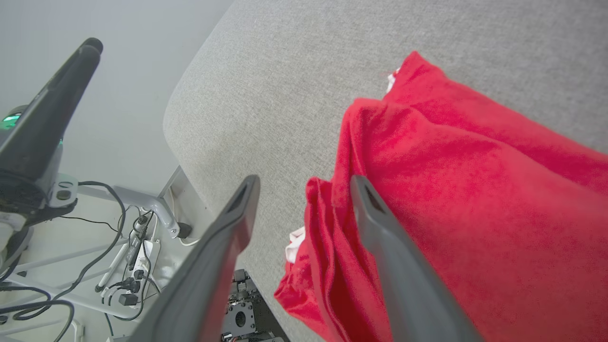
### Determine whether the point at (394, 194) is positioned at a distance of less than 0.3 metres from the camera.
Yes.

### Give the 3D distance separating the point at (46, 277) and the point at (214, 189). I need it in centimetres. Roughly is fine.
I'd say 116 centimetres.

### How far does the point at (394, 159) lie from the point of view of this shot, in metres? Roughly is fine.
That's 0.13 metres.

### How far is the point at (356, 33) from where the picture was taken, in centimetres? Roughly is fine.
Approximately 21 centimetres.

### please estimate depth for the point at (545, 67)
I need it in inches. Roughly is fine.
Approximately 5 inches.

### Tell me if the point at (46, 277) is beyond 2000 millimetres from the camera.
No.

